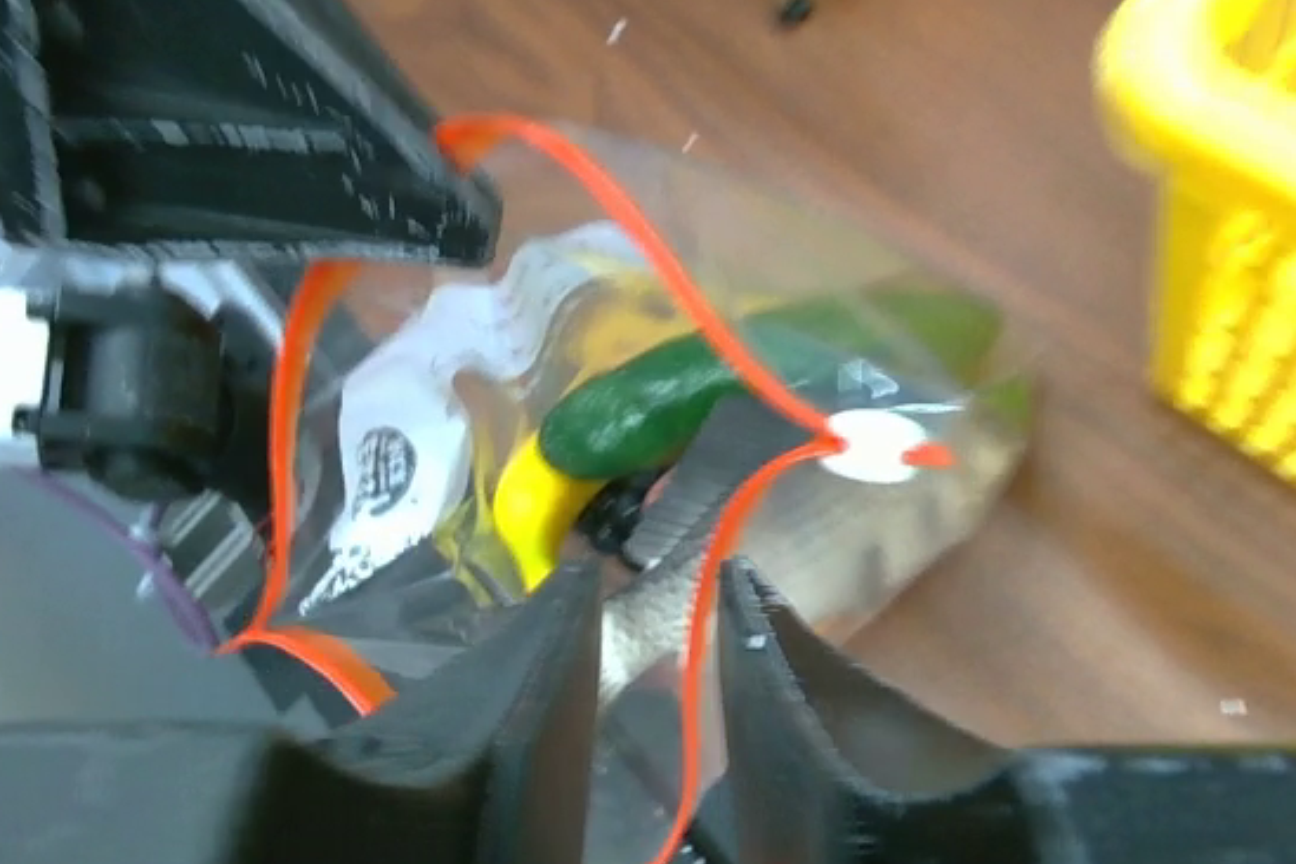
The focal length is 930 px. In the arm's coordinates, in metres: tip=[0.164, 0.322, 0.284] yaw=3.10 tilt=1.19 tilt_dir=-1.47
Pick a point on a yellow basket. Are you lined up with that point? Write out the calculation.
Yellow basket: pixel (1283, 114)
Spot straight below the gripper: (867, 671)
Offset right in the picture ≈ 0.106 m
Offset up in the picture ≈ 0.076 m
Picture right, in the arm's axes = (cos(yaw), sin(yaw)) = (cos(3.10), sin(3.10)) = (-0.999, 0.042)
Picture up, in the arm's axes = (-sin(yaw), cos(yaw)) = (-0.042, -0.999)
Move = offset right × picture right + offset up × picture up = 0.106 × (-0.999, 0.042) + 0.076 × (-0.042, -0.999) = (-0.109, -0.071) m
Goal = tip + move = (0.164, 0.322) + (-0.109, -0.071) = (0.055, 0.251) m
Length of the move = √((-0.109)² + (-0.071)²) = 0.130 m
Lined up (within 0.02 m)? 0.130 ≥ 0.02, so no
